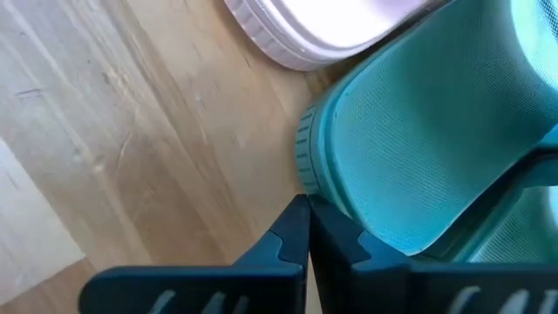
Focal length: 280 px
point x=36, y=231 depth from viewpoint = 8.5 cm.
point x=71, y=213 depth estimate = 8.8 cm.
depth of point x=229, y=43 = 11.1 cm.
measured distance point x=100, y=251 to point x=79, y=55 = 6.4 cm.
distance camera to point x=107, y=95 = 9.4 cm.
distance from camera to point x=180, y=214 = 10.2 cm.
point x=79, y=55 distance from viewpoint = 9.1 cm.
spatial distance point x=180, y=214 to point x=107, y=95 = 4.7 cm.
